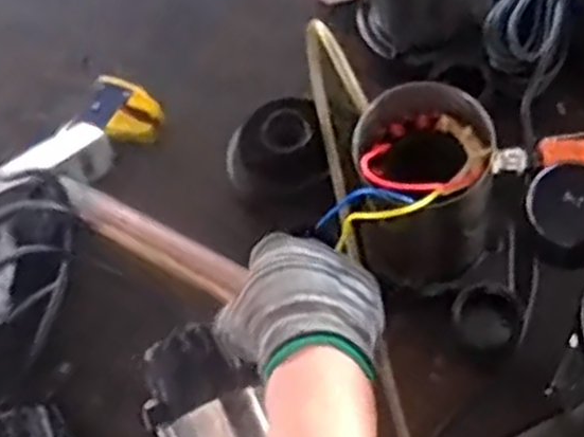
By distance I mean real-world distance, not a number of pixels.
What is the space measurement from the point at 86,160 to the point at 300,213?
16.9 centimetres

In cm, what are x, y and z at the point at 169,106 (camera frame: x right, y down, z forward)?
(-10.6, -10.1, 76.8)

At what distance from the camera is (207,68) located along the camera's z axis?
778 millimetres

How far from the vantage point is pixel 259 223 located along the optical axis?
27.90 inches

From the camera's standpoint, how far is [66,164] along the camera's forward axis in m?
0.647

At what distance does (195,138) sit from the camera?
75.4 cm

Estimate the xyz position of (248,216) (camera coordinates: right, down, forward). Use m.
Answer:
(-0.034, -0.002, 0.713)

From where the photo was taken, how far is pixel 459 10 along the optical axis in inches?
27.00

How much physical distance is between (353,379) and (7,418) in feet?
0.922

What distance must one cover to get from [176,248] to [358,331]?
171 mm

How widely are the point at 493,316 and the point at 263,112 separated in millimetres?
250

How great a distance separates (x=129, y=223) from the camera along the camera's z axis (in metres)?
0.596

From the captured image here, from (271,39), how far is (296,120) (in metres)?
0.139

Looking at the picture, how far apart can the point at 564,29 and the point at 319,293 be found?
0.384 meters

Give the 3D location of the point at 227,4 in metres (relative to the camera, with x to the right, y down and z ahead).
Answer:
(-0.057, -0.201, 0.792)

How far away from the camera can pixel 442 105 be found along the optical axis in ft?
1.841

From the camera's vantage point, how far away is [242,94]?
0.760m

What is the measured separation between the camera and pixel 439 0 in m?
0.670
